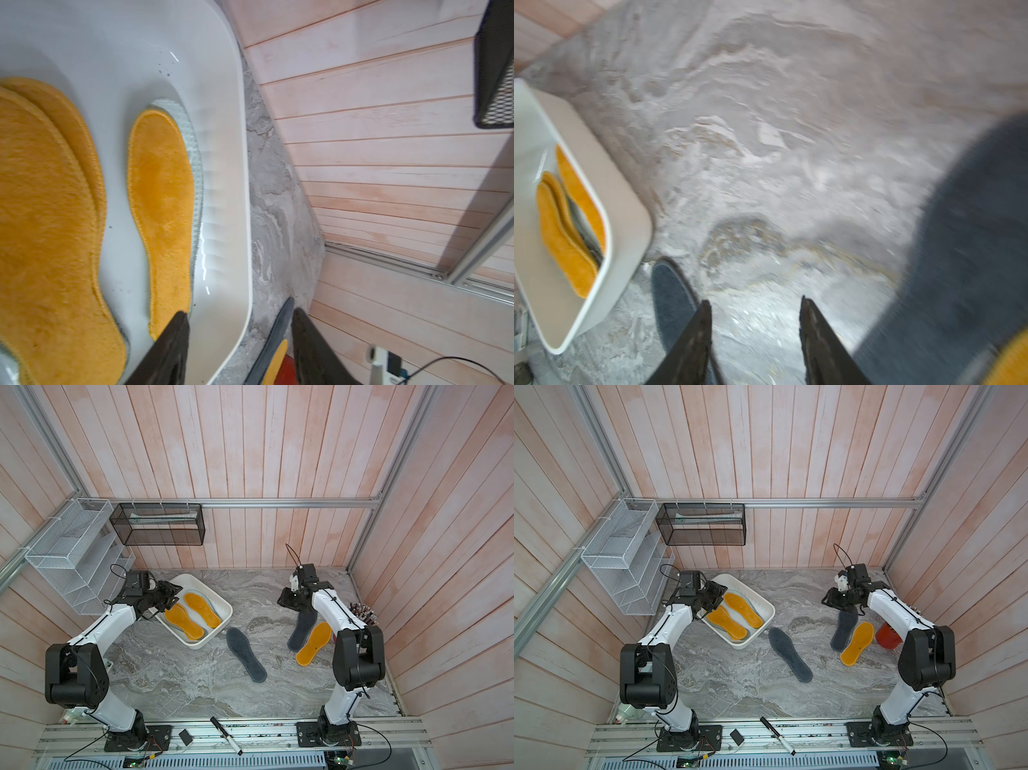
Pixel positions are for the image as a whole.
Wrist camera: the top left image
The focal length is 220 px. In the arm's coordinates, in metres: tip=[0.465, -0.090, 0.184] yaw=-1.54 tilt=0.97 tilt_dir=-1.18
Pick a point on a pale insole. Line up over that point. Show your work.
Pale insole: at (195, 149)
Going straight down, the gripper lands at: (105, 245)
Offset right in the image ≈ 0.103 m
Offset up in the image ≈ 0.074 m
Image right, in the arm's axes = (cos(yaw), sin(yaw)) = (cos(-1.54), sin(-1.54)) = (0.031, -1.000)
Image up, in the arm's axes = (-sin(yaw), cos(yaw)) = (1.000, 0.031)
Move = offset right * image right + offset up * image up = 0.103 * (0.031, -1.000) + 0.074 * (1.000, 0.031) = (0.077, -0.101) m
Goal = tip + move = (0.465, -0.090) + (0.077, -0.101) = (0.542, -0.191) m
Length of the move = sqrt(0.077^2 + (-0.101)^2) = 0.127 m
Lined up before the move (within 0.02 m)? 0.127 >= 0.02, so no
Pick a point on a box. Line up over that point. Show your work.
Box: at (226, 100)
Going straight down, the gripper lands at: (105, 245)
Offset right in the image ≈ 0.112 m
Offset up in the image ≈ 0.121 m
Image right, in the arm's axes = (cos(yaw), sin(yaw)) = (cos(-1.54), sin(-1.54)) = (0.031, -1.000)
Image up, in the arm's axes = (-sin(yaw), cos(yaw)) = (1.000, 0.031)
Move = offset right * image right + offset up * image up = 0.112 * (0.031, -1.000) + 0.121 * (1.000, 0.031) = (0.124, -0.108) m
Goal = tip + move = (0.465, -0.090) + (0.124, -0.108) = (0.589, -0.198) m
Length of the move = sqrt(0.124^2 + (-0.108)^2) = 0.164 m
Lined up before the move (within 0.02 m)? 0.164 >= 0.02, so no
